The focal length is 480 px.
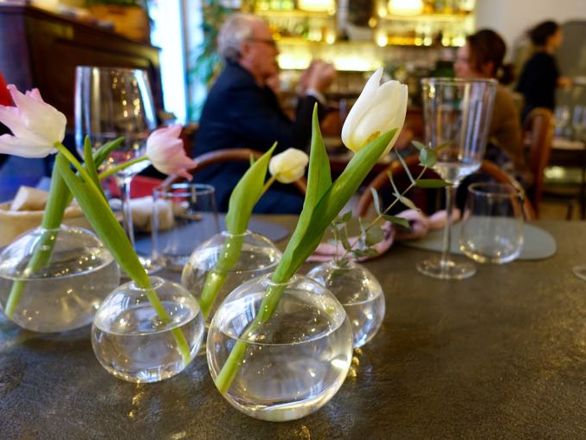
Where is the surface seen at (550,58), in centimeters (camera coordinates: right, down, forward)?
(199, -124, 371)

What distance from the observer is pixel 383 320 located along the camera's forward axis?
50 cm

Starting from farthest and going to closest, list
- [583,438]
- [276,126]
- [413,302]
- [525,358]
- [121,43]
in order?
[121,43] → [276,126] → [413,302] → [525,358] → [583,438]

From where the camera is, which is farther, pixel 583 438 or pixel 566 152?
pixel 566 152

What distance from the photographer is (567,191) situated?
3.39 m

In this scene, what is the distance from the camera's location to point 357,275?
1.51 ft

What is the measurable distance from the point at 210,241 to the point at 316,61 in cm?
171

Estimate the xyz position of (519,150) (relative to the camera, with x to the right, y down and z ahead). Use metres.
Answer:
(0.99, -0.30, 2.11)

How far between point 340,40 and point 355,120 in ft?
15.0

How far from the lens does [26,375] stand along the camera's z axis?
1.33 feet

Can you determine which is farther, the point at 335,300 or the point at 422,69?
the point at 422,69

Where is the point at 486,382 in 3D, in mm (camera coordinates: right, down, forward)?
(160, 134, 398)

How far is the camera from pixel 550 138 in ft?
5.91

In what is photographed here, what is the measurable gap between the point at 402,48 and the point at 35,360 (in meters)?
4.77

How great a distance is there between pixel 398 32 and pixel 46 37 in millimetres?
3642

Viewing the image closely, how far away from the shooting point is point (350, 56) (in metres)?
4.76

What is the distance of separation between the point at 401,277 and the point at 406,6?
4.34 m

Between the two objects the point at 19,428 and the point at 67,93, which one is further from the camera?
the point at 67,93

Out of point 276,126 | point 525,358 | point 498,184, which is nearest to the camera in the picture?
point 525,358

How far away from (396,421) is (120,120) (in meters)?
0.48

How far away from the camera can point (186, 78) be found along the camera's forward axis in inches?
178

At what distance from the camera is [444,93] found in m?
0.65

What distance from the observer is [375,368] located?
0.41m
